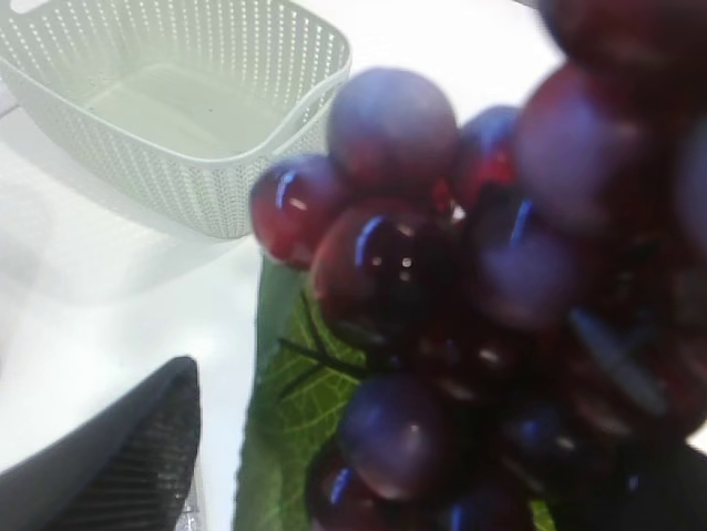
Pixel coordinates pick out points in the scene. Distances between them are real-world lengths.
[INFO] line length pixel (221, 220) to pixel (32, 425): 14.7 centimeters
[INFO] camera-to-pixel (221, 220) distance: 33.2 centimeters
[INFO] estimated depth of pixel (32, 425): 28.9 centimeters
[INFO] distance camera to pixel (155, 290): 33.7 centimeters
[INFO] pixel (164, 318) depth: 32.7 centimeters
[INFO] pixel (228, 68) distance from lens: 42.9 centimeters
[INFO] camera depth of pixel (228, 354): 31.8 centimeters
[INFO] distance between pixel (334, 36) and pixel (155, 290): 19.8 centimeters
